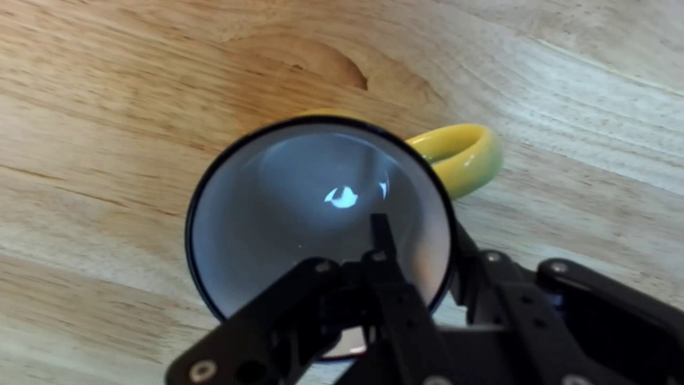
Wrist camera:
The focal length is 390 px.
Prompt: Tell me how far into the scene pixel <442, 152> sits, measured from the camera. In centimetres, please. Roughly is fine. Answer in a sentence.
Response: The camera is 18 cm from pixel <442, 152>.

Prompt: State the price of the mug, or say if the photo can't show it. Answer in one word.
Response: Unknown

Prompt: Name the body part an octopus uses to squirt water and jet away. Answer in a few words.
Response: Its siphon

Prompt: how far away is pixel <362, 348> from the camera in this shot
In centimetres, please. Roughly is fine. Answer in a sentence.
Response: I'd estimate 15 cm.

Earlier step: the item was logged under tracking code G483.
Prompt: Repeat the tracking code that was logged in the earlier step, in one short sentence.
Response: The tracking code was G483.

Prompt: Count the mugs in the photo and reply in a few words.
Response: Just one mug

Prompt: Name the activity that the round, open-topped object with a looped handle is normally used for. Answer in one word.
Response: Drinking

